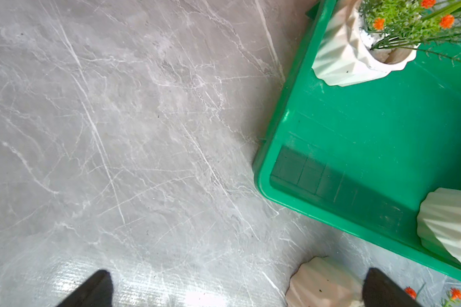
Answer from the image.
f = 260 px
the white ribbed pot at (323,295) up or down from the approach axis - down
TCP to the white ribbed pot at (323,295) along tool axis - 10.6 cm
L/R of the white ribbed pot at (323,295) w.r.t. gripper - right
